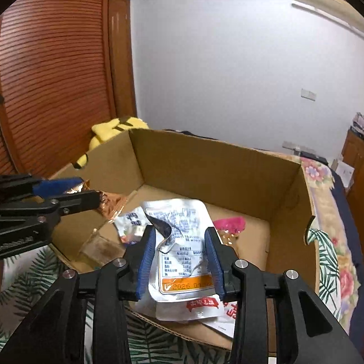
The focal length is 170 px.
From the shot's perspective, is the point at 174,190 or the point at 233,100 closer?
the point at 174,190

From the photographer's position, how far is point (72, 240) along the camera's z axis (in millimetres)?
218

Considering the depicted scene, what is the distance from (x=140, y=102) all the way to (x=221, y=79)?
1048mm

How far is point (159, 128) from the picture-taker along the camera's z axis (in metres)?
2.10

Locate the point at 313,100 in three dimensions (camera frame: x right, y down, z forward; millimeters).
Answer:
(1309, -823, 1201)

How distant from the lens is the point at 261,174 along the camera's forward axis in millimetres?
240

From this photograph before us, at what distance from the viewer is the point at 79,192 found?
5.22 inches

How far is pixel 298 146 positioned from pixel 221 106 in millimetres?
964

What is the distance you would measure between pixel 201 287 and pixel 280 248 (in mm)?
142

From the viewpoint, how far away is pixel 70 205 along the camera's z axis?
0.12 m

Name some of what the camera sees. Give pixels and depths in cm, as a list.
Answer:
- silver pouch (182, 241): 12.4 cm

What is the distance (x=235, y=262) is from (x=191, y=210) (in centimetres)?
7.6

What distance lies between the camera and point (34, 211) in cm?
8.7

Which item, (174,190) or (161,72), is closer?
(174,190)

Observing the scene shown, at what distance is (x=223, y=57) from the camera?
133.5 centimetres

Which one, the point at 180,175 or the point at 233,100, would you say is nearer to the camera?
the point at 180,175

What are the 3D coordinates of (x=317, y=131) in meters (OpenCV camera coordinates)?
(1.433, -0.541, 1.356)

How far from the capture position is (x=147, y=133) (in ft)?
0.96
